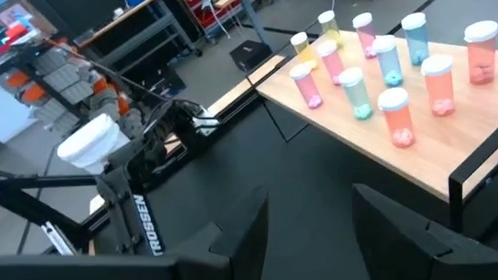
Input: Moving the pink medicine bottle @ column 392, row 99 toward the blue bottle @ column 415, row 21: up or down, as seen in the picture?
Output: Up
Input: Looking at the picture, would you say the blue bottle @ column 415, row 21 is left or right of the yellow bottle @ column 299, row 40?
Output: Right
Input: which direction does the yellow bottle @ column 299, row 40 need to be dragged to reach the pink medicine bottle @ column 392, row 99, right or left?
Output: Right
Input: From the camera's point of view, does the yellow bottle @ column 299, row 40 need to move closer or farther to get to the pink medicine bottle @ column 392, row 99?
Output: Closer
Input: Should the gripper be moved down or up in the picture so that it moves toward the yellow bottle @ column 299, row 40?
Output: Up
